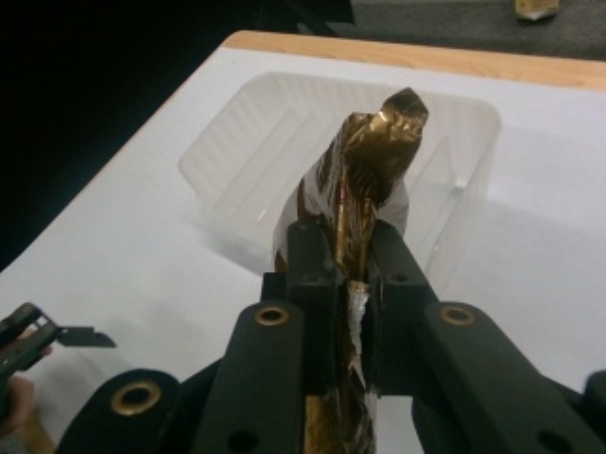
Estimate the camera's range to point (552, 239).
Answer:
Approx. 300 mm
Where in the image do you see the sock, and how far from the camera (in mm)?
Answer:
I don't see the sock anywhere in the frame.
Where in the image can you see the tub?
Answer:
(252, 150)
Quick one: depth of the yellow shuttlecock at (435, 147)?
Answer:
I'd need a view that shows the yellow shuttlecock, and this one doesn't.
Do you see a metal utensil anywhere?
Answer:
No
